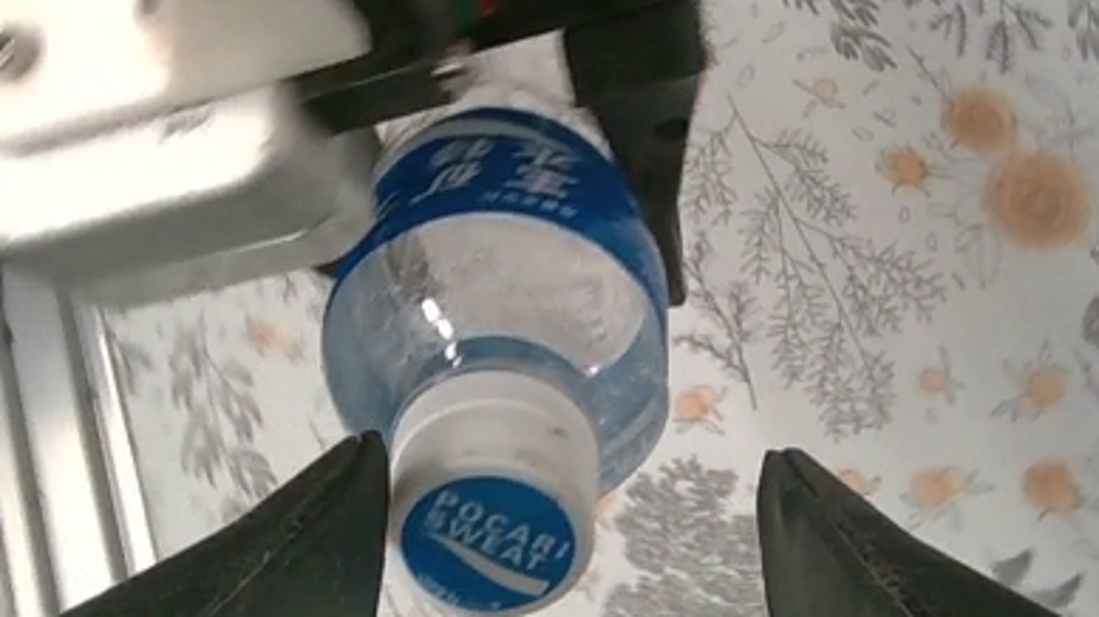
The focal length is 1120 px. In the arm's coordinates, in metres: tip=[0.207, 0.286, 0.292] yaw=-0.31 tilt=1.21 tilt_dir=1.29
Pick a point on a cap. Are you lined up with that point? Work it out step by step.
Cap: at (488, 530)
Where the gripper would land if lowered vertically: (576, 475)
Error right in the image ≈ -0.011 m
Error up in the image ≈ -0.007 m
Image right, in the arm's axes = (cos(yaw), sin(yaw)) = (cos(-0.31), sin(-0.31)) = (0.952, -0.305)
Image up, in the arm's axes = (-sin(yaw), cos(yaw)) = (0.305, 0.952)
Move = error right × image right + error up × image up = -0.011 × (0.952, -0.305) + (-0.007) × (0.305, 0.952) = (-0.013, -0.003) m
New position = tip + move = (0.207, 0.286) + (-0.013, -0.003) = (0.194, 0.283) m
Length of the move = √((-0.013)² + (-0.003)²) = 0.013 m
Lined up (within 0.02 m)? 0.013 < 0.02, so yes
